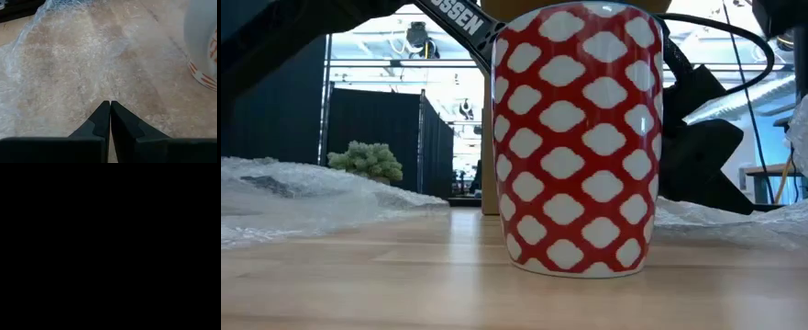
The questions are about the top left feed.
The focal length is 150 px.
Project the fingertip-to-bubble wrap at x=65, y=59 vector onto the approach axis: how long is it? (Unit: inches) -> around 3.3 in
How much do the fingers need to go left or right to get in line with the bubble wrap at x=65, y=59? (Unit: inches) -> left by 2.0 in
